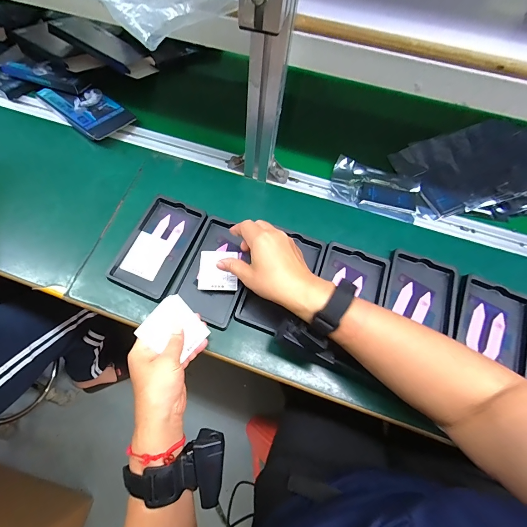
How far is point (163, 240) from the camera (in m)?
0.463
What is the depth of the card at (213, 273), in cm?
44.8
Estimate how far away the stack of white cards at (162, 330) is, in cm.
37.7
